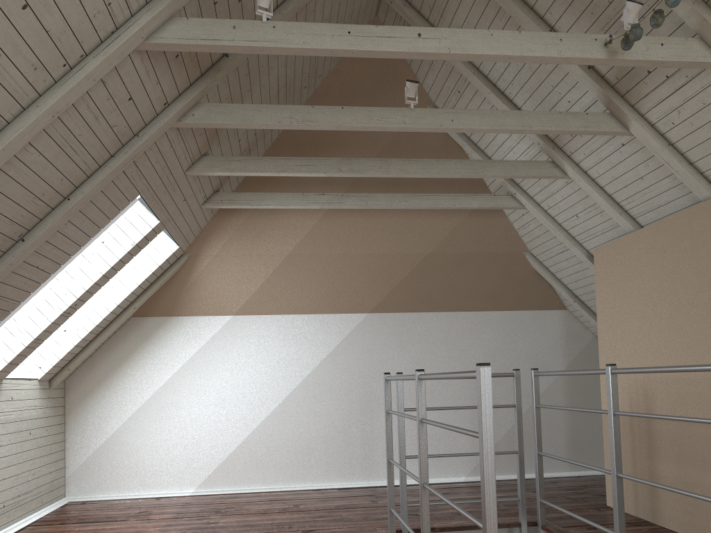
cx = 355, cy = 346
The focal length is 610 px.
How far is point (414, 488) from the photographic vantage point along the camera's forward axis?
4362mm

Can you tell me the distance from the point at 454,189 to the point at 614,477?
236 centimetres

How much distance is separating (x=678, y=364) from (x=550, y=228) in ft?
4.38

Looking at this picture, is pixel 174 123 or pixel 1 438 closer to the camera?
pixel 174 123

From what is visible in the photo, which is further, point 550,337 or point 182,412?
point 550,337

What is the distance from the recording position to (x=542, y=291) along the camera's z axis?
15.4 feet

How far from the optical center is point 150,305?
4.39 meters

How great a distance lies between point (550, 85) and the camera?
2.96m

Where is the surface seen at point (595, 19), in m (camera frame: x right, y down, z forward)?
(0.97, -1.32, 2.47)

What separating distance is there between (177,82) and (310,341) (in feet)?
7.97

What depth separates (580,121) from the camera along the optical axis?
108 inches

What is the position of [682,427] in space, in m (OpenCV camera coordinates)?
(1.57, 0.39, 2.93)

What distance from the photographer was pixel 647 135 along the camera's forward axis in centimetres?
271

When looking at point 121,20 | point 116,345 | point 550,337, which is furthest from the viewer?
point 550,337

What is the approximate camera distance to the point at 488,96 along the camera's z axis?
3.31 meters

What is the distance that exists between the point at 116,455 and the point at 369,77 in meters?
3.07

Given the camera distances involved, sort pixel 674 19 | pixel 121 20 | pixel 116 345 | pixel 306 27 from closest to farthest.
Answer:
1. pixel 121 20
2. pixel 306 27
3. pixel 674 19
4. pixel 116 345

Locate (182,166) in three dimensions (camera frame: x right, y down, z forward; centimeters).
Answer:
(-86, -89, 304)

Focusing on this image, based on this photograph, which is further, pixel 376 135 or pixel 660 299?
pixel 376 135

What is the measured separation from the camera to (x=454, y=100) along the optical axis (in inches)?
144

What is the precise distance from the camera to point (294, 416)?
451 centimetres

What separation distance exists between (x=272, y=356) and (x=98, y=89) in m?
2.69

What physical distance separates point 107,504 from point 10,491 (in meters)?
0.79
